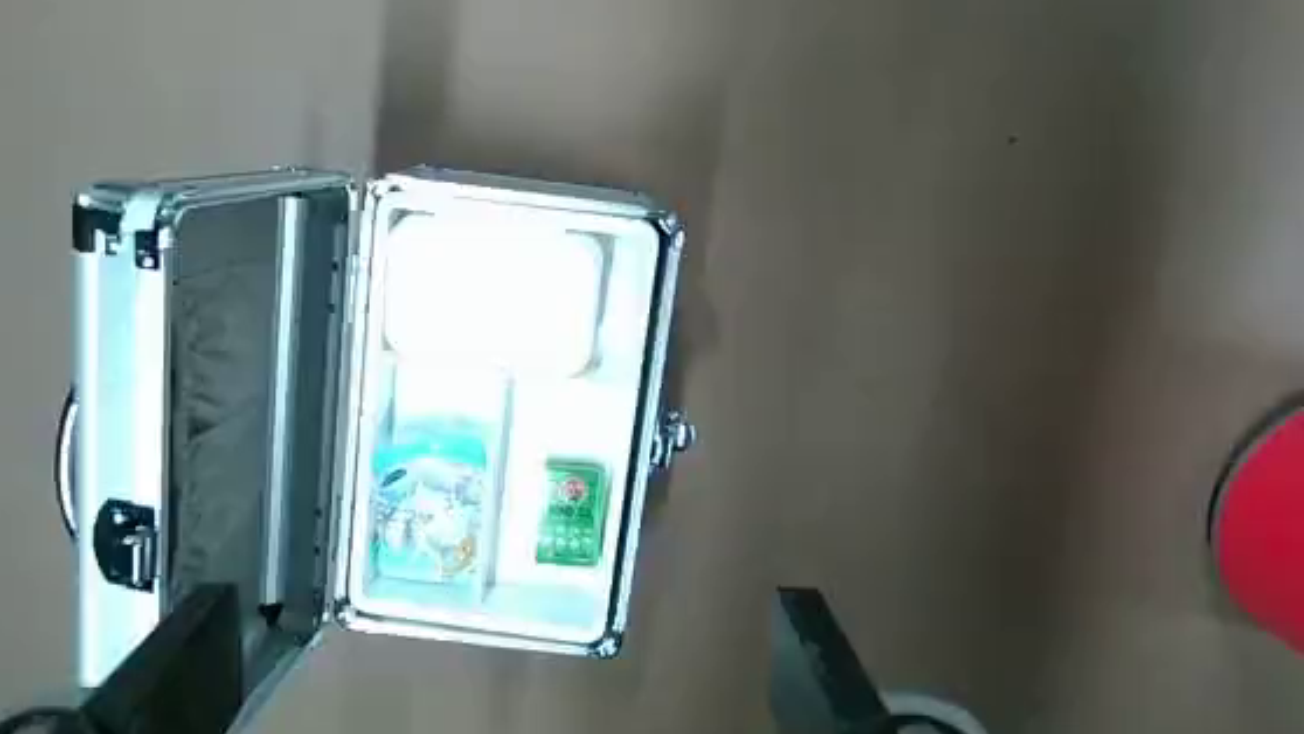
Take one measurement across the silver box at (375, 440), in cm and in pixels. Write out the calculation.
True size ≈ 24.9 cm
Opposite edges: (367, 182), (382, 631)
Size in pixels = √((382 - 367)² + (631 - 182)²) = 449 px
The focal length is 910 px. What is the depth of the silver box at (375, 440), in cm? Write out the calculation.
Depth = focal length × true size / size in pixels = 910 × 24.9 / 449 = 50.5 cm
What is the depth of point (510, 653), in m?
0.638
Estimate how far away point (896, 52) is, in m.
0.551
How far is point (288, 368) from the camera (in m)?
0.458
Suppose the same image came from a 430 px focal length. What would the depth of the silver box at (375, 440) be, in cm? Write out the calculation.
Depth = focal length × true size / size in pixels = 430 × 24.9 / 449 = 23.8 cm
